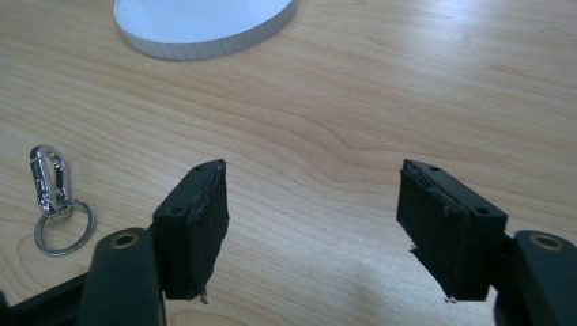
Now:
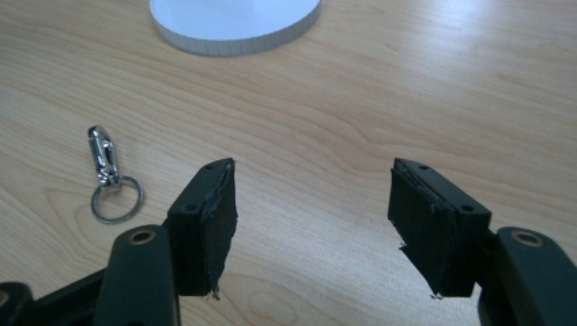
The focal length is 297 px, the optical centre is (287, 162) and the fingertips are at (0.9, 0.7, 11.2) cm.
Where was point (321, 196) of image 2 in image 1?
[294, 213]
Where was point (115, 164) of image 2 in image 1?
[66, 186]
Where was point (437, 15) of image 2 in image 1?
[425, 3]
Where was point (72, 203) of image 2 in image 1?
[17, 232]
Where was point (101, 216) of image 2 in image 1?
[46, 248]
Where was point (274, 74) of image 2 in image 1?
[245, 76]
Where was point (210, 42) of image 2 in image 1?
[176, 46]
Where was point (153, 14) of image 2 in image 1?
[116, 18]
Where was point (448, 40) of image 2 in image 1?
[437, 29]
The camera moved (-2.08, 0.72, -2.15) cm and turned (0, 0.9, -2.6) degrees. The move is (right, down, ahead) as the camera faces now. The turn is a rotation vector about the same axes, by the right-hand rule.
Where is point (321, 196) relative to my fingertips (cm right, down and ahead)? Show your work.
Match in image 1: (294, 213)
Lens distortion: small
With the camera's turn undone = (294, 213) rotated by (0, -0.9, 2.6) degrees = (287, 213)
Disparity in x = 287 - 321 = -34 px
Pixels from centre = 287 - 287 = 0 px
Depth = (focal length × move right - pixels from centre × move ahead) / disparity = (297 × (-2.08) - 0 × (-2.15)) / (-34) = (-617.76 - 0) / (-34) = -617.76 / (-34) = 18.2 cm
Right of the camera = (x - centre x) × depth / focal length = (321 - 287) × 18.2 / 297 = 2.1 cm
Down from the camera = (y - centre y) × depth / focal length = (196 - 162) × 18.2 / 297 = 2.1 cm
Offset = (right, down, depth) - fingertips = (2.1, 2.1, 18.2) - (0.9, 0.7, 11.2) = (1.2, 1.4, 7.0) cm
If I closed now, would that point be between the fingertips? no
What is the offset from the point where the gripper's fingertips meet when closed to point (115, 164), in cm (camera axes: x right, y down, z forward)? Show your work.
Match in image 1: (66, 186)
Lens distortion: small
With the camera's turn undone = (66, 186) rotated by (0, -0.9, 2.6) degrees = (58, 176)
Disparity in x = 58 - 115 = -57 px
Pixels from centre = 58 - 287 = -229 px
Depth = (focal length × move right - pixels from centre × move ahead) / disparity = (297 × (-2.08) - (-229) × (-2.15)) / (-57) = (-617.76 - 492.35) / (-57) = -1110.11 / (-57) = 19.5 cm
Right of the camera = (x - centre x) × depth / focal length = (115 - 287) × 19.5 / 297 = -11.3 cm
Down from the camera = (y - centre y) × depth / focal length = (164 - 162) × 19.5 / 297 = 0.1 cm
Offset = (right, down, depth) - fingertips = (-11.3, 0.1, 19.5) - (0.9, 0.7, 11.2) = (-12.2, -0.6, 8.3) cm
If I closed now, would that point be between the fingertips? no
